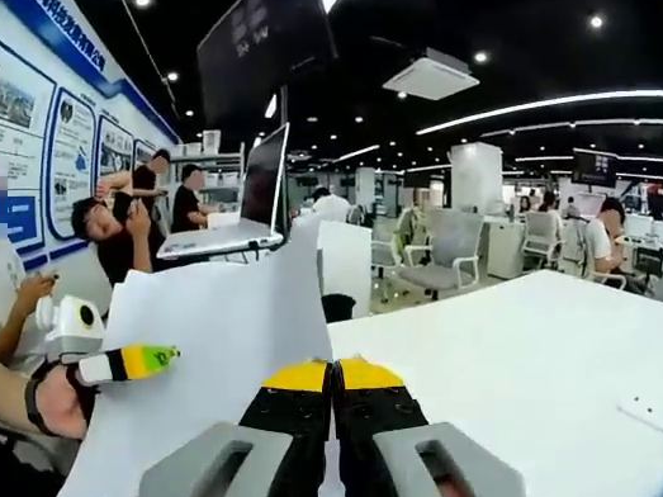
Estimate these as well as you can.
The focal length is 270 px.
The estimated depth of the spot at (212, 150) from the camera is 4.05 metres.
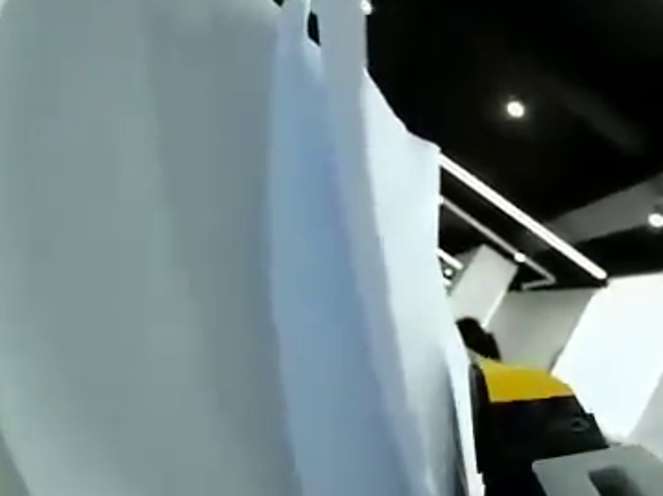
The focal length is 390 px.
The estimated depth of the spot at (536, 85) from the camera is 2.48 metres.
